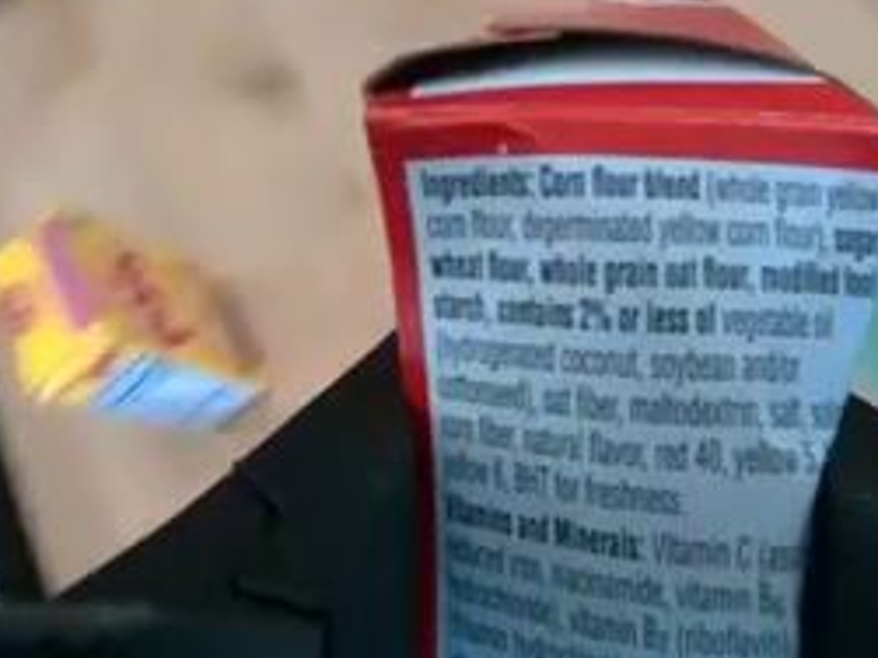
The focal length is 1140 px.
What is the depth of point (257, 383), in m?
0.532
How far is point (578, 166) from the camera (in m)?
0.079
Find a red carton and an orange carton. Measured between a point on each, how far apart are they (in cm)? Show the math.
Red carton: at (638, 180), depth ~ 7.8 cm
Orange carton: at (110, 306), depth ~ 45.6 cm
Gap across the image ~ 16.4 cm
Depth gap = 45.6 - 7.8 = 37.8 cm
Straight-line distance = sqrt(gap across the image**2 + depth gap**2) = sqrt(16.4**2 + 37.8**2) = 41.2 cm
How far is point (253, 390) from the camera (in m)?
0.530
